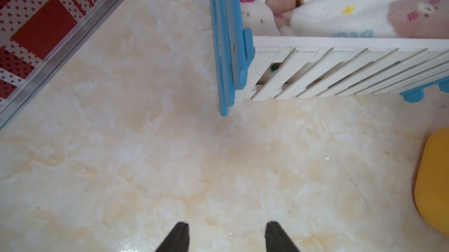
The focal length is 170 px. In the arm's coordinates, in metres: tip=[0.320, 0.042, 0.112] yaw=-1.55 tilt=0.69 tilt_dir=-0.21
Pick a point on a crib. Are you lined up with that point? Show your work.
Crib: at (325, 66)
Where the gripper would land if lowered straight down: (208, 201)
Offset right in the picture ≈ 0.095 m
Offset up in the picture ≈ 0.118 m
Picture right, in the arm's axes = (cos(yaw), sin(yaw)) = (cos(-1.55), sin(-1.55)) = (0.021, -1.000)
Picture up, in the arm's axes = (-sin(yaw), cos(yaw)) = (1.000, 0.021)
Move = offset right * picture right + offset up * picture up = 0.095 * (0.021, -1.000) + 0.118 * (1.000, 0.021) = (0.120, -0.093) m
New position = tip + move = (0.320, 0.042) + (0.120, -0.093) = (0.440, -0.051) m
Length of the move = sqrt(0.120^2 + (-0.093)^2) = 0.152 m
Lined up (within 0.02 m)? 0.152 >= 0.02, so no
